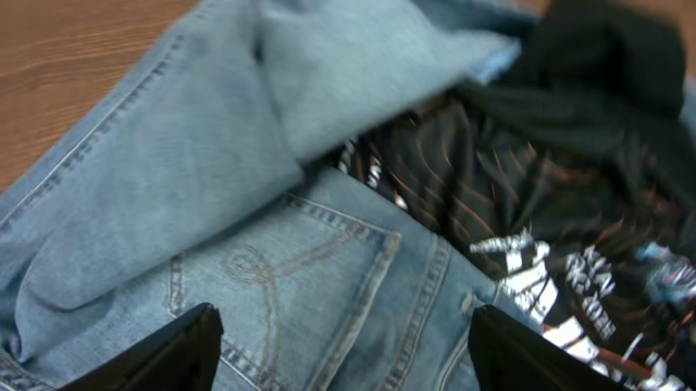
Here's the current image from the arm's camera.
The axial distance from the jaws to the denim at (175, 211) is 12.3 centimeters.
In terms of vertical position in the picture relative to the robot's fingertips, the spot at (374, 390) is further down.
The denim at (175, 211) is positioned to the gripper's left.
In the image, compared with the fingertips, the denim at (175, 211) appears higher.
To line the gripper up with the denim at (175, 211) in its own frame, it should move 10.7 centimeters left and 3.0 centimeters down.
